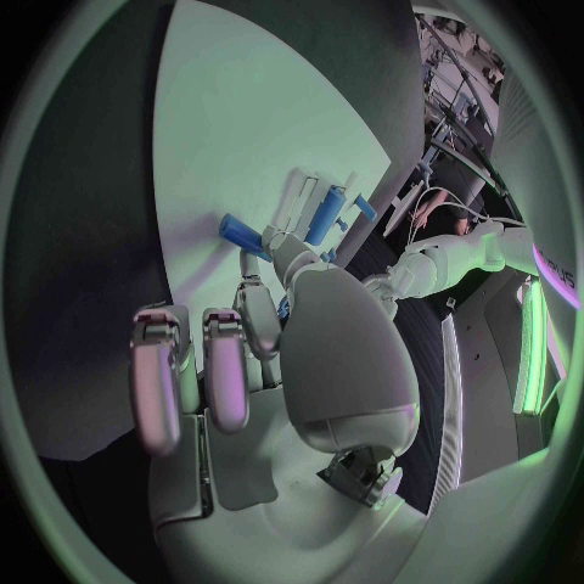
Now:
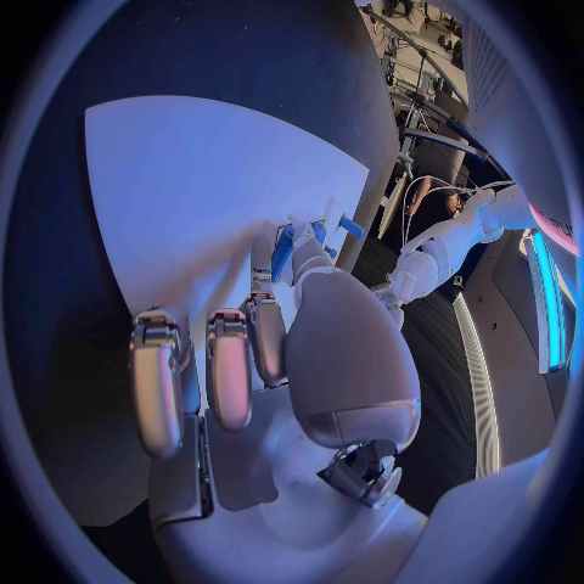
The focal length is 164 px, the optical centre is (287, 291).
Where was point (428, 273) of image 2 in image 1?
[427, 276]
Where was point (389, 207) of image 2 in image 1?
[400, 209]
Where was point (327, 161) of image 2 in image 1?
[358, 137]
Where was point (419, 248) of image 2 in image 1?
[422, 251]
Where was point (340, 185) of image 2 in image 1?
[363, 164]
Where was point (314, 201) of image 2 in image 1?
[339, 169]
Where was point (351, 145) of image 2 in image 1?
[380, 131]
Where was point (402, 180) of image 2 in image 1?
[417, 187]
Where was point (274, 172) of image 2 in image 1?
[314, 126]
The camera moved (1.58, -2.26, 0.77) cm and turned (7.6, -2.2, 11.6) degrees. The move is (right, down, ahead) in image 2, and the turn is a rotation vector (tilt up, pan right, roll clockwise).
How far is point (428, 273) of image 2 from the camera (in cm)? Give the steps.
Match in image 1: (427, 276)
Lens distortion: too large to triangulate
Depth ≈ 28.3 cm
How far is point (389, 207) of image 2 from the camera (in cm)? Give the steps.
Match in image 1: (400, 209)
Lens distortion: too large to triangulate
Depth ≈ 136.9 cm
